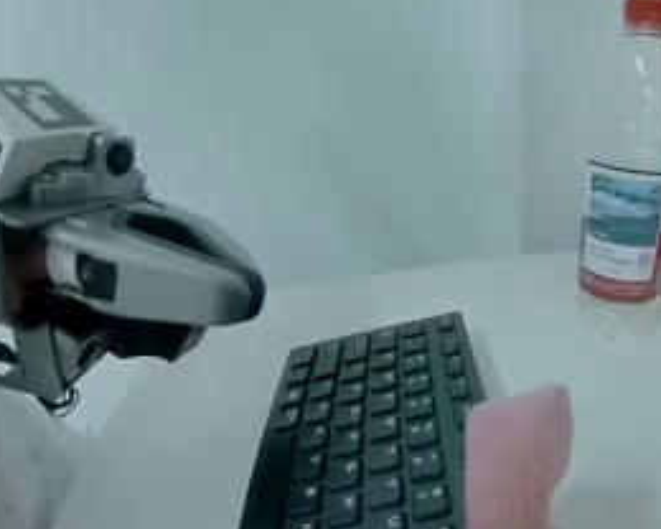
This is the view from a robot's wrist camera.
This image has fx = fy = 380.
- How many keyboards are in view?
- There is one keyboard.
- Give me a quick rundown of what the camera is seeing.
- A dark keyboard lies on a white surface, with something pink and soft-looking by its right side and a clear plastic bottle further back on the right. A grey robot gripper comes in from the left. The background is a plain pale wall.
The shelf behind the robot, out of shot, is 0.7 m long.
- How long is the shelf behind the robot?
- The shelf is 0.7 m long.
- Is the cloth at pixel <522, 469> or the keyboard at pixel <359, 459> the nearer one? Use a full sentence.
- Between the keyboard at pixel <359, 459> and the cloth at pixel <522, 469>, the nearer to the camera turns out to be the cloth.
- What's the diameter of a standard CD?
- 12 cm.
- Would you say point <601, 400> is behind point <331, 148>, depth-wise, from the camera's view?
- No.
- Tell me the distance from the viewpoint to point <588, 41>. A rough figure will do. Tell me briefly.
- Point <588, 41> lies at roughly 39 centimetres from the camera.
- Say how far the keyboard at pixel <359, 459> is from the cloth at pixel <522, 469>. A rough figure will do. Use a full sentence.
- Measured point to point, the keyboard at pixel <359, 459> and the cloth at pixel <522, 469> are 11 centimetres apart.
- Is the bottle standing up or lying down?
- Standing upright.
